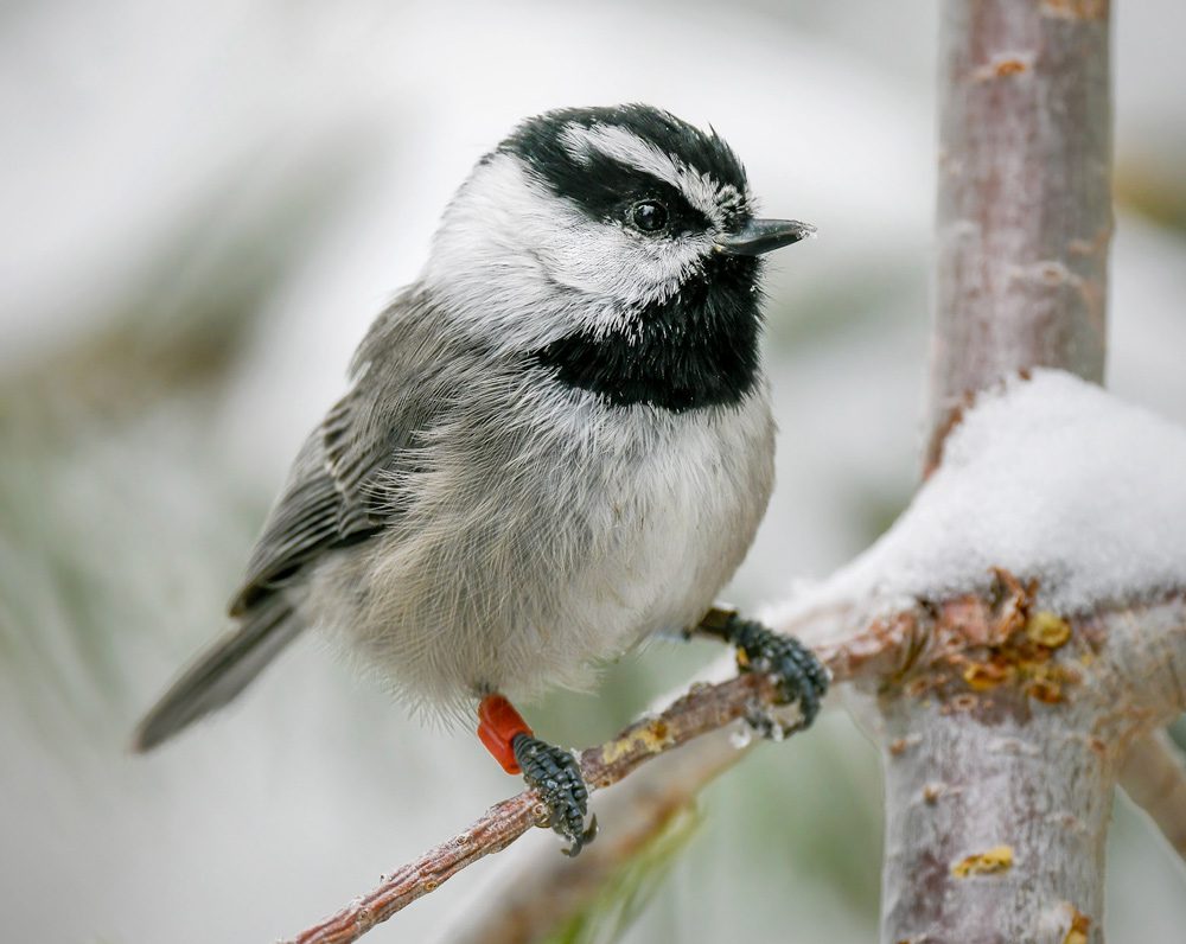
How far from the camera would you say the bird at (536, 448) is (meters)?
0.216
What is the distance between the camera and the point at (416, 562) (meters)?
0.225
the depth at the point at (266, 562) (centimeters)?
25.3
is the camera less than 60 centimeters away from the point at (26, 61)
Yes.
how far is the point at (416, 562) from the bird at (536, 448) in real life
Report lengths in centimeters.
2.3
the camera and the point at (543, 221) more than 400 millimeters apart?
No.
